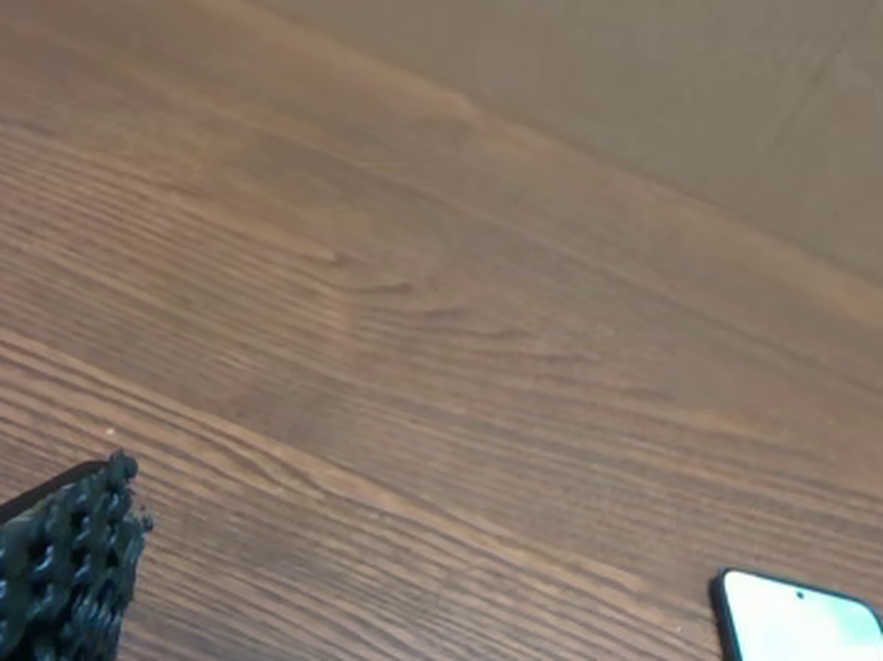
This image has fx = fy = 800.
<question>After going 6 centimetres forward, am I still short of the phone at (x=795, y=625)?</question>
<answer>Yes</answer>
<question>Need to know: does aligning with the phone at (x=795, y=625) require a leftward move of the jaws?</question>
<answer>No</answer>
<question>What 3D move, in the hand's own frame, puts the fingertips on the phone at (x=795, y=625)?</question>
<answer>10.8 centimetres to the right, 20.6 centimetres down, 14.0 centimetres forward</answer>
